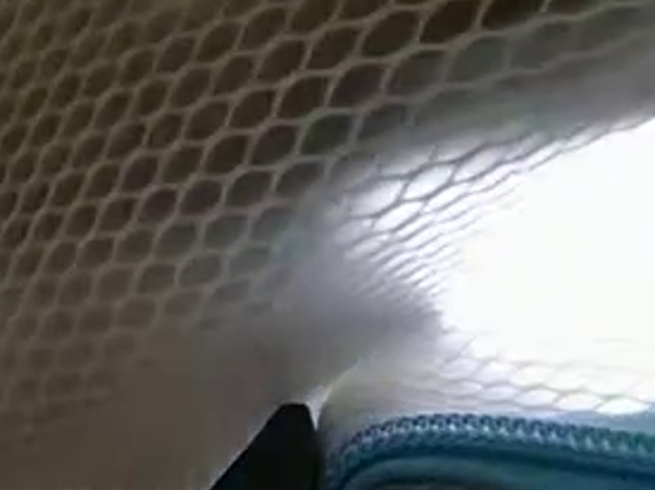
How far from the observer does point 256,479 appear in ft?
0.254

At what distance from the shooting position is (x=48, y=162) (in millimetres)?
115

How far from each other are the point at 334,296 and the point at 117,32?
48 millimetres

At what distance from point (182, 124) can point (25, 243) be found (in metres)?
0.033

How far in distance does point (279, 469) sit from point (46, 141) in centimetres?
6.5

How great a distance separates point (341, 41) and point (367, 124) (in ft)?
0.036

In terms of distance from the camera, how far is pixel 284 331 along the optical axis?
0.111m

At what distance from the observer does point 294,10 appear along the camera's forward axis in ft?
0.335

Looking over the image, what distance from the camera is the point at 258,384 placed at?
0.114 metres

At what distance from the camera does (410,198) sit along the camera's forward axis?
105 mm

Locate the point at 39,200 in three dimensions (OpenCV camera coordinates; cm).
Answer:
(-4.5, -0.7, 11.6)

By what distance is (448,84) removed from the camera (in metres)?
0.099

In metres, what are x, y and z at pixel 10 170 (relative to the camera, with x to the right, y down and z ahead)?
(-0.049, -0.012, 0.116)

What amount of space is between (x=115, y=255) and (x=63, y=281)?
0.034 ft

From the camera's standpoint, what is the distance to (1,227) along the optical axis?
119mm

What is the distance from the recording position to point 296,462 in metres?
0.082

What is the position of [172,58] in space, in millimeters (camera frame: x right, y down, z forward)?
(-22, -26, 107)

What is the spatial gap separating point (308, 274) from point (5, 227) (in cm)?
4.9
